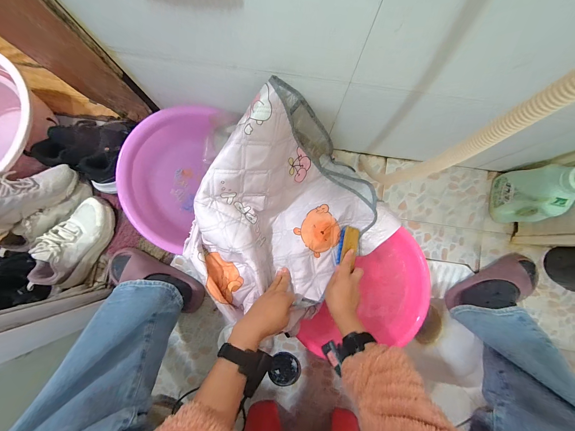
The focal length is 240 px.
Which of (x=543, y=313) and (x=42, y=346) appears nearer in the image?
(x=42, y=346)

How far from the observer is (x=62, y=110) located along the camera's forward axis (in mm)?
714

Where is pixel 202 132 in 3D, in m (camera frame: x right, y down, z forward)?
(-0.228, -0.222, 0.643)

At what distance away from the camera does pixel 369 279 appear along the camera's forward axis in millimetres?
667

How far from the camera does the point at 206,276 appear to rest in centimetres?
50.8

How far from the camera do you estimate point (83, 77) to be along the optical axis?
0.49m

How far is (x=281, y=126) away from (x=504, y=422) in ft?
1.96

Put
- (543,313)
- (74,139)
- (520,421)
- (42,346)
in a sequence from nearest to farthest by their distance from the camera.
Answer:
(520,421) → (42,346) → (74,139) → (543,313)

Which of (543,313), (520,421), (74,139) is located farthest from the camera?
(543,313)

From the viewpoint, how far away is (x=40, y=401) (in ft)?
1.01

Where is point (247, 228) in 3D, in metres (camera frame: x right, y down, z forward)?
(-0.084, 0.028, 0.506)

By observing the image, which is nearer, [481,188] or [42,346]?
[42,346]

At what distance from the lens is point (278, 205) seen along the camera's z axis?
1.920 feet

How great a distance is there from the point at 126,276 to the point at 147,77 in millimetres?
471

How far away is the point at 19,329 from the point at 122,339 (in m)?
0.17

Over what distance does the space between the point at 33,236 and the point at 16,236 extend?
34mm

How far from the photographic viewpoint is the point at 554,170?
54.7 centimetres

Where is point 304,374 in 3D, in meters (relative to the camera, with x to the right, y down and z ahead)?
(0.046, 0.440, 0.669)

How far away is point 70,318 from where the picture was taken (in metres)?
0.50

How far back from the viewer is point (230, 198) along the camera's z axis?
1.674 feet

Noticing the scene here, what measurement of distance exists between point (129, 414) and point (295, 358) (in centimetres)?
42.4

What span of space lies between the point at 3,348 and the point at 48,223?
0.32 metres

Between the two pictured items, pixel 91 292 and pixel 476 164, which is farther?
pixel 476 164
